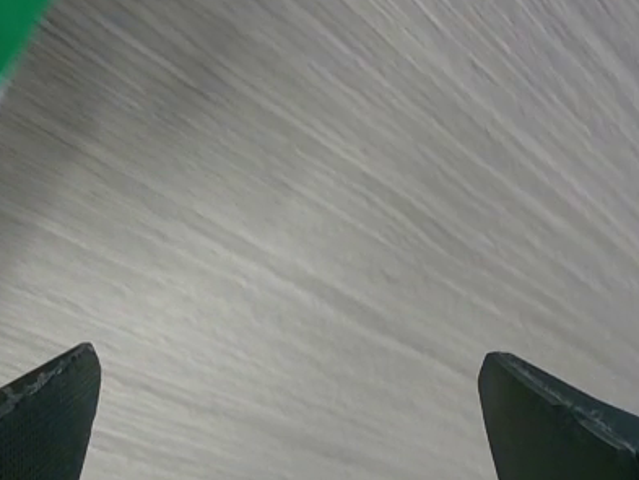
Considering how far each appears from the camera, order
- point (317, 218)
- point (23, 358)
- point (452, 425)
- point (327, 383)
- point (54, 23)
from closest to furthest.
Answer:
point (54, 23) < point (23, 358) < point (317, 218) < point (327, 383) < point (452, 425)

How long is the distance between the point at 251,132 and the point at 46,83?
68mm

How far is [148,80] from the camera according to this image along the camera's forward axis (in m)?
0.21

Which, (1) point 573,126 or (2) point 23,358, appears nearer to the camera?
(2) point 23,358

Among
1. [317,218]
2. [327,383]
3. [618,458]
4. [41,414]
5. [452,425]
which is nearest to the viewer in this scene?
[618,458]

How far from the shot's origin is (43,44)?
0.19m

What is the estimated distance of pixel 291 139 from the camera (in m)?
0.23

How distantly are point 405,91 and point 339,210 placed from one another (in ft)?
0.17

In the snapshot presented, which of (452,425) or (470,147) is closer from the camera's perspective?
(470,147)

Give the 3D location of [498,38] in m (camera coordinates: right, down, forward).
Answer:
(0.069, -0.078, 0.253)

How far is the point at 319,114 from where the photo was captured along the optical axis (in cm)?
23.4

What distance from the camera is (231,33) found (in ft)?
0.69

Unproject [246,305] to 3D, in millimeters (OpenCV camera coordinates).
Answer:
(-29, 26, 249)

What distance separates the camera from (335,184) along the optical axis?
24.7cm

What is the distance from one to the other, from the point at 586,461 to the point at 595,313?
0.26 meters

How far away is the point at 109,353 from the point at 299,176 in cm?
9.6

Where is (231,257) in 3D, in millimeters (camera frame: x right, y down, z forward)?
(-33, 7, 240)

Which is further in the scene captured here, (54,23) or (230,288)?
(230,288)

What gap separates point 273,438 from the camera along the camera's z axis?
27.8 cm

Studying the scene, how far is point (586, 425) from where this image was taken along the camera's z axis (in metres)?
0.10

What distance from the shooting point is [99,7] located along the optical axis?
0.19m

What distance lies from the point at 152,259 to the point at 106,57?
2.73 inches

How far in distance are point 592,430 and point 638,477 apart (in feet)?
0.04
